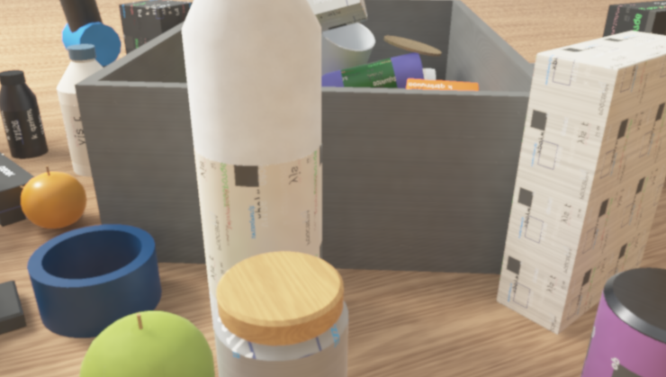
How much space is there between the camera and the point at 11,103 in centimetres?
73.9

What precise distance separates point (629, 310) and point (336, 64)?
64.2 cm

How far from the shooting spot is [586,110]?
38.4cm

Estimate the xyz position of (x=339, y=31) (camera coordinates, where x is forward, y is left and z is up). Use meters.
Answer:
(0.928, -0.011, 0.254)

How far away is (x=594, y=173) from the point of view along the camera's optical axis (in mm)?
391

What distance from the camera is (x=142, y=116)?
483 millimetres

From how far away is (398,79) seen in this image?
82.0cm

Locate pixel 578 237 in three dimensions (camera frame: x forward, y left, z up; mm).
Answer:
(414, -179, -36)

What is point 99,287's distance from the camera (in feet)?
1.42

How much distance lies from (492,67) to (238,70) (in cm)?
41.3

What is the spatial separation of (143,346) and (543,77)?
1.036ft

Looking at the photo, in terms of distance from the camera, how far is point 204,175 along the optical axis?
38.3 cm

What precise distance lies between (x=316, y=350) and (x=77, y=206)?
0.41 metres

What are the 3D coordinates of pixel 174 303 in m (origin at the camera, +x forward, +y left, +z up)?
(0.488, 0.135, -0.098)

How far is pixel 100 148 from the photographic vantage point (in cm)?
49.8

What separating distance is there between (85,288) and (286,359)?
227mm

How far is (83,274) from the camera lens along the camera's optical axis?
51.2 cm

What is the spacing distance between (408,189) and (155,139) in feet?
0.72
